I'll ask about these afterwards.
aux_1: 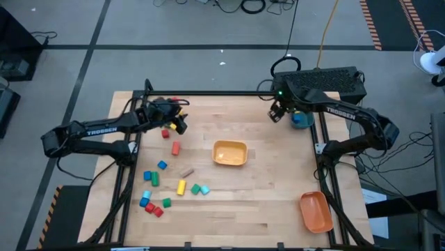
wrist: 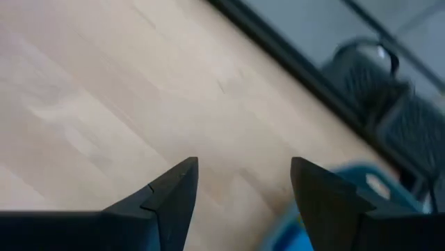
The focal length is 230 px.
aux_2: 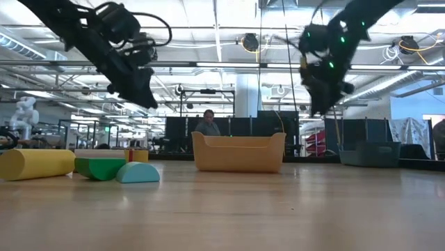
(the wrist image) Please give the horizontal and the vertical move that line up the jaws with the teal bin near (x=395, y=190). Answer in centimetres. Right 13.8 centimetres, down 6.4 centimetres.
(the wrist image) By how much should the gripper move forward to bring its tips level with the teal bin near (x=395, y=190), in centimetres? 6.7 centimetres.
